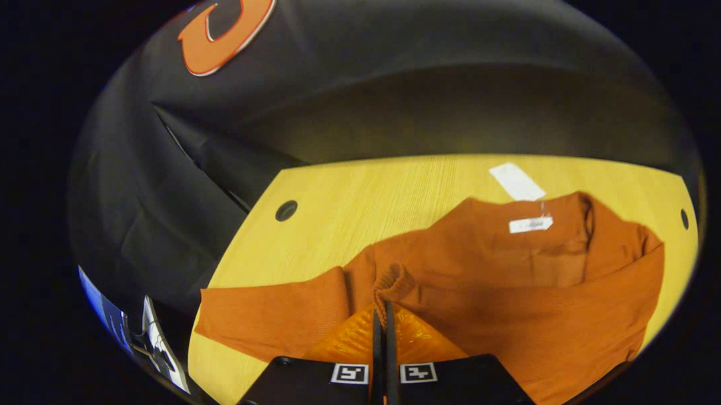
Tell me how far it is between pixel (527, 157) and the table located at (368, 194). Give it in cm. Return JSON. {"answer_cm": 28.6}
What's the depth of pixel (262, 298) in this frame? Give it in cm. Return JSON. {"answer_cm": 27.6}
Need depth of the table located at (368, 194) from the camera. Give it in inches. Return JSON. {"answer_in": 14.1}
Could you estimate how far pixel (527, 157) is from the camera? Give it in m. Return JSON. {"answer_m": 0.274}
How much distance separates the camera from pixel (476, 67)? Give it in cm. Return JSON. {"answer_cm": 17.9}
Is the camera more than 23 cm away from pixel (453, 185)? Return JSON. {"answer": true}
